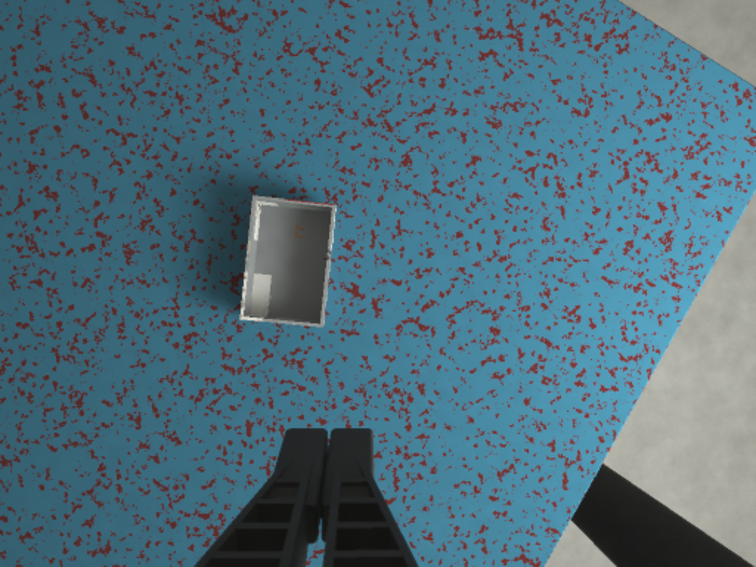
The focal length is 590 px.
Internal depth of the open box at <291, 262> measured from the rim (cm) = 2.6
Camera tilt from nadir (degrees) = 4
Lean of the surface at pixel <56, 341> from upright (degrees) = 90
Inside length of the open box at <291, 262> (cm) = 7.3
